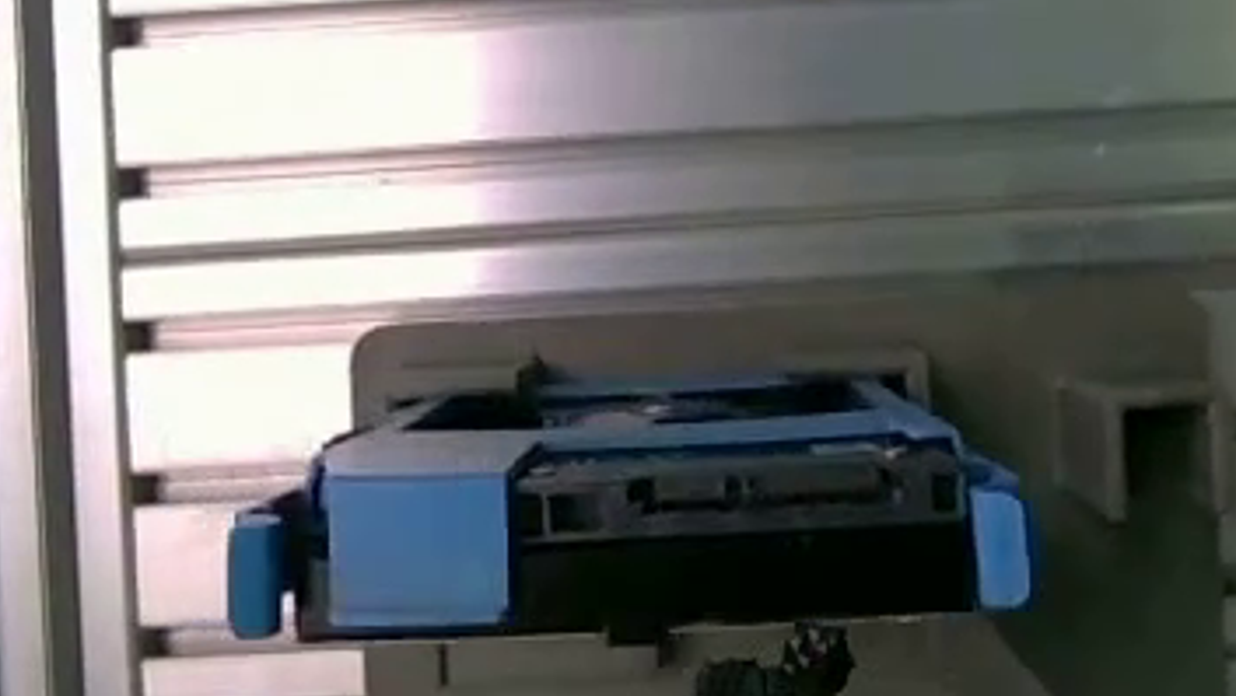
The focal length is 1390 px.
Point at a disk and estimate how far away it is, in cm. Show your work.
Pixel: (614, 519)
Edges: (233, 524), (1024, 499)
Size in the image = sqrt((1024 - 233)**2 + (524 - 499)**2) = 791 px
Physical size ~ 11.1 cm
Distance from the camera = focal length * physical size / size in the image = 1390 * 11.1 / 791 = 19.5 cm
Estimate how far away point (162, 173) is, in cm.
36.2
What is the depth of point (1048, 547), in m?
0.35
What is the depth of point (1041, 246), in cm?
35.7
